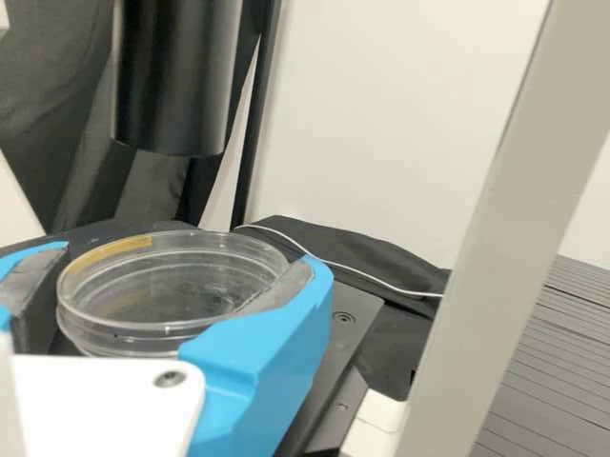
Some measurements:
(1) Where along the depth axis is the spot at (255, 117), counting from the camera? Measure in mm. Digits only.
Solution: 1030
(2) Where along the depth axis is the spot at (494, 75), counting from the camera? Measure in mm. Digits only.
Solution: 820
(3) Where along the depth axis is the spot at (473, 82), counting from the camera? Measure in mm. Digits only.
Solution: 836
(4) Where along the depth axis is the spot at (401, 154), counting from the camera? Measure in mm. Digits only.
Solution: 928
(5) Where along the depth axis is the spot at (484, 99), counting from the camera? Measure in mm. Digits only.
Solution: 836
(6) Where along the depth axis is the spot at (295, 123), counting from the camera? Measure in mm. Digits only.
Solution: 1013
